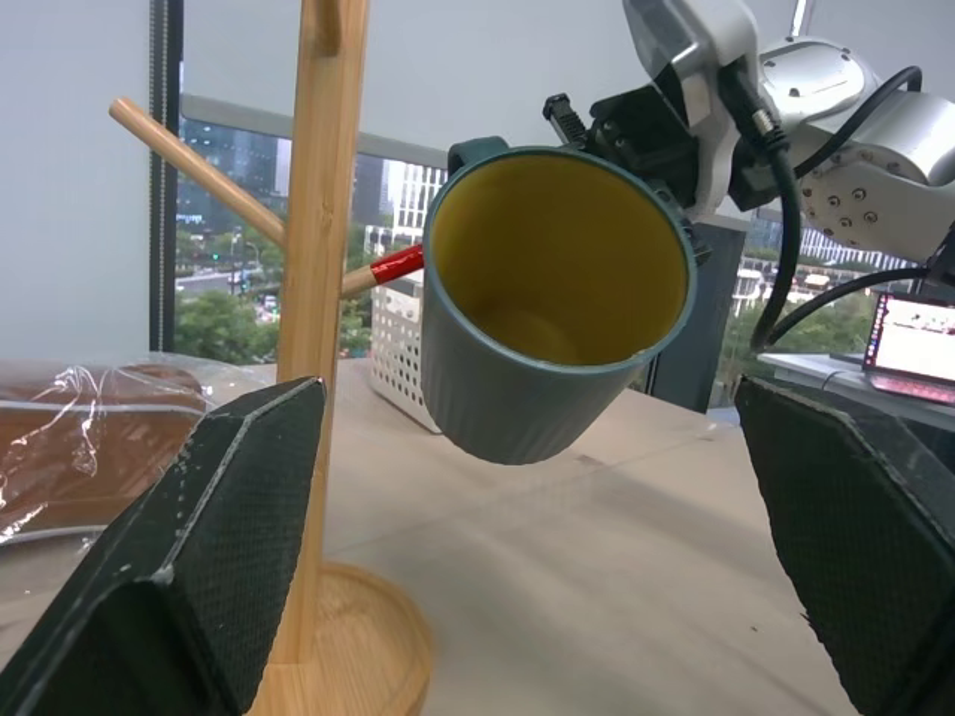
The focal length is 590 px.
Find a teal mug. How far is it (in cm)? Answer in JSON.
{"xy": [534, 336], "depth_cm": 23.8}
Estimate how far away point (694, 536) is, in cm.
43.1
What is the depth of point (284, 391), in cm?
9.0
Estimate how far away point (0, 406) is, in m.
0.310
